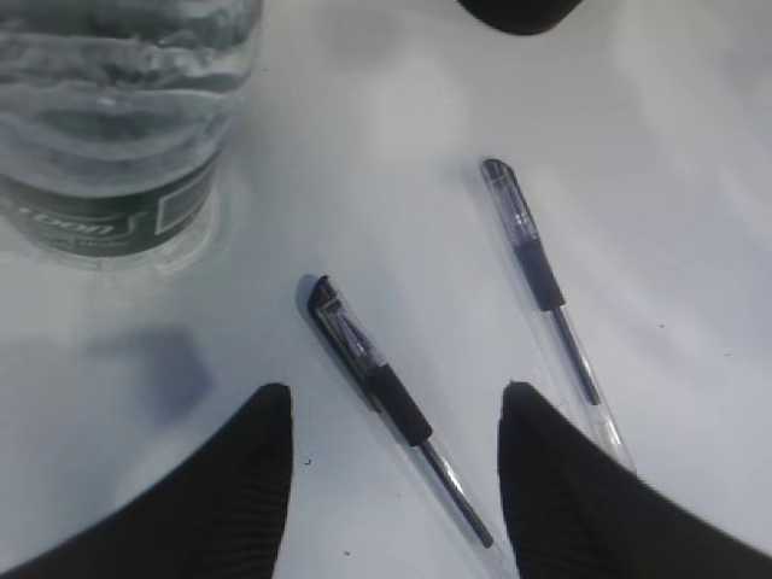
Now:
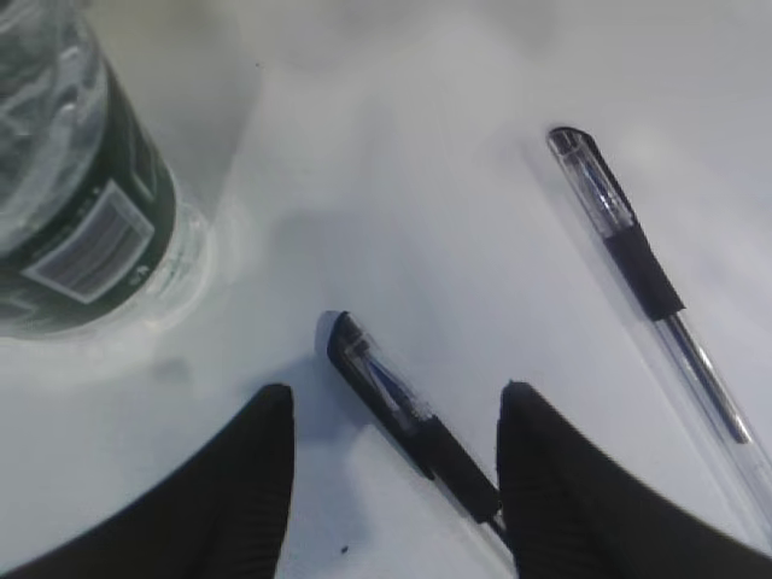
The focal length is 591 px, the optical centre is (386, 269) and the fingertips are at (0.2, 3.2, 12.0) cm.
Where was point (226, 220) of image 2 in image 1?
[228, 190]
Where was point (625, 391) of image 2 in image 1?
[520, 361]
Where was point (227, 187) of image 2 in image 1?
[232, 164]
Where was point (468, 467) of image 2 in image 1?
[409, 403]
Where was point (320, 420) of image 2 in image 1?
[295, 359]
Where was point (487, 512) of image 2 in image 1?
[420, 438]
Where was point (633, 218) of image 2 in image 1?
[536, 234]
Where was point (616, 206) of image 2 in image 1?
[526, 224]
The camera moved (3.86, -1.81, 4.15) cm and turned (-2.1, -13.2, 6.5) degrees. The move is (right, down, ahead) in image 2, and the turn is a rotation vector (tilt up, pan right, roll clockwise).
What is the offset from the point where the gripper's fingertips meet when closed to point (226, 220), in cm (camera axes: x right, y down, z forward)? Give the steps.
Same point in image 1: (228, 190)
Lens distortion: small
With the camera's turn undone = (228, 190) rotated by (2.1, 13.2, -6.5) degrees = (358, 181)
Disparity in x = 358 - 226 = 132 px
Pixels from centre = 358 - 386 = -28 px
Depth = (focal length × move right - pixels from centre × move ahead) / disparity = (591 × 3.86 - (-28) × 4.15) / 132 = (2281.26 - (-116.2)) / 132 = 2397.46 / 132 = 18.2 cm
Right of the camera = (x - centre x) × depth / focal length = (226 - 386) × 18.2 / 591 = -4.9 cm
Down from the camera = (y - centre y) × depth / focal length = (220 - 269) × 18.2 / 591 = -1.5 cm
From the fingertips = (right, down, depth) - fingertips = (-4.9, -1.5, 18.2) - (0.2, 3.2, 12.0) = (-5.1, -4.7, 6.2) cm
Between the fingers? no
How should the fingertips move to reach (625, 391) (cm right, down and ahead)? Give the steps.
Same point in image 1: (520, 361)
Lens distortion: small
With the camera's turn undone = (520, 361) rotated by (2.1, 13.2, -6.5) degrees = (682, 321)
Disparity in y = 321 - 391 = -70 px
Pixels from centre = 321 - 269 = 52 px
Depth = (focal length × move down - pixels from centre × move ahead) / disparity = (591 × (-1.81) - 52 × 4.15) / (-70) = (-1069.71 - 215.8) / (-70) = -1285.51 / (-70) = 18.4 cm
Right of the camera ≈ 7.3 cm
Down from the camera ≈ 3.7 cm
From the fingertips = (right, down, depth) - fingertips = (7.3, 3.7, 18.4) - (0.2, 3.2, 12.0) = (7.1, 0.5, 6.4) cm
Between the fingers? no
